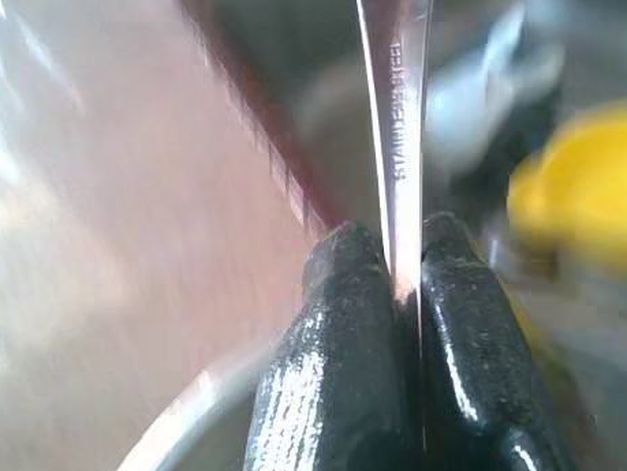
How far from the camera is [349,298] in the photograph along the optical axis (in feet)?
0.225

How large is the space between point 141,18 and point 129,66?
0.174ft

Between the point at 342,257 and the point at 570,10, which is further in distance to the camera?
the point at 570,10

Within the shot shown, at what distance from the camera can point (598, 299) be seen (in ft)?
0.962

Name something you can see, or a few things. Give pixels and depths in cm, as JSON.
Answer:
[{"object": "spoon", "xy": [396, 55], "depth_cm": 9.4}]

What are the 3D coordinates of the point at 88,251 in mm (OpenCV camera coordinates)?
(-85, 6, 216)

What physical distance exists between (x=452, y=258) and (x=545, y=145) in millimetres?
327

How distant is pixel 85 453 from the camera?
162mm

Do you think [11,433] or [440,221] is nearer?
[440,221]

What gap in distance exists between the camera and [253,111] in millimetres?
246

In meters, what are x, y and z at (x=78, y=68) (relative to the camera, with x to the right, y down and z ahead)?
(-0.133, -0.095, 0.318)

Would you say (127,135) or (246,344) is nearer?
(246,344)

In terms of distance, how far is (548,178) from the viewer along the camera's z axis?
306mm

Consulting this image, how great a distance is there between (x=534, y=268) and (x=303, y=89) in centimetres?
23.8

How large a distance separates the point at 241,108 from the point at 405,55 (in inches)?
6.46

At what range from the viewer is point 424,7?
0.317 feet

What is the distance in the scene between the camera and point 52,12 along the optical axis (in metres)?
0.383

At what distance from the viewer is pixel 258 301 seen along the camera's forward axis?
17.8cm
